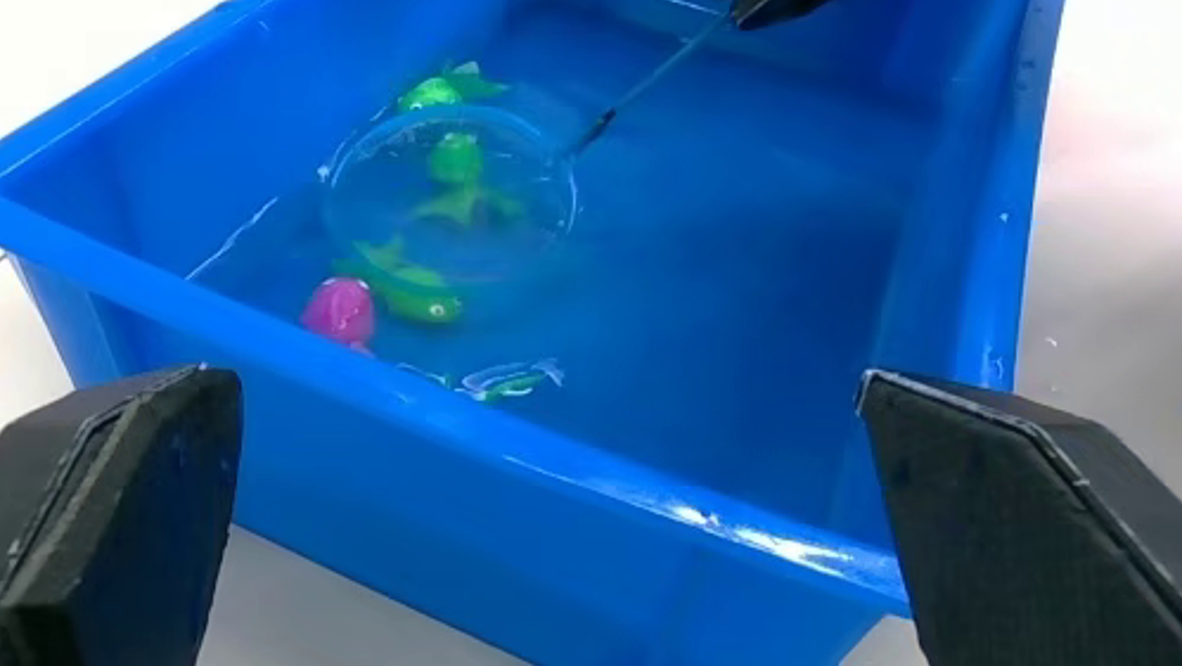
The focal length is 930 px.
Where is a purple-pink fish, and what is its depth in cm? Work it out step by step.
Pixel: (342, 306)
Endpoints: (312, 295), (373, 321)
Size in pixels = sqrt((373 - 312)**2 + (321 - 295)**2) = 66 px
Physical size ~ 1.7 cm
Distance = focal length * physical size / size in pixels = 930 * 1.7 / 66 = 24.0 cm
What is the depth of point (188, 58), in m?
0.217
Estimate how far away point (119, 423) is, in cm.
7.1
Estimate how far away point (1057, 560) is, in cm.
6.7
